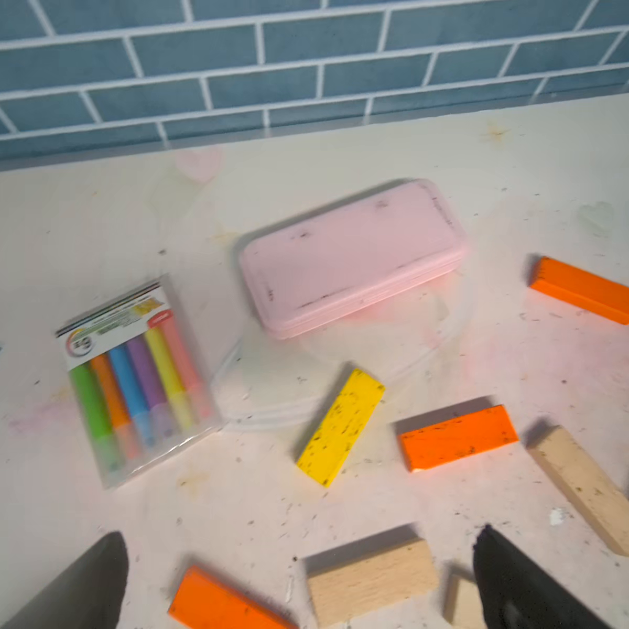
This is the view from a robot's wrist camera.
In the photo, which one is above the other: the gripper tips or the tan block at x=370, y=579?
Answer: The gripper tips appear above the tan block at x=370, y=579 in the photo.
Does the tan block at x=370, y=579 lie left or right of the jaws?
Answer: Right!
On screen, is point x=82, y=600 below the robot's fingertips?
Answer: Yes.
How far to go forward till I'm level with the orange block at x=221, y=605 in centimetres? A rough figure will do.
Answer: 8 cm more.
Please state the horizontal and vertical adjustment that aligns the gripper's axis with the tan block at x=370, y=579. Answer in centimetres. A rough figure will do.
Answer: To line the gripper up with the tan block at x=370, y=579 in its own frame, it should move 5 cm to the right and 16 cm down.
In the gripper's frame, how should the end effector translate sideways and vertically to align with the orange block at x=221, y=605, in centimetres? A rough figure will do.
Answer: The gripper should go 5 cm to the left and 17 cm down.
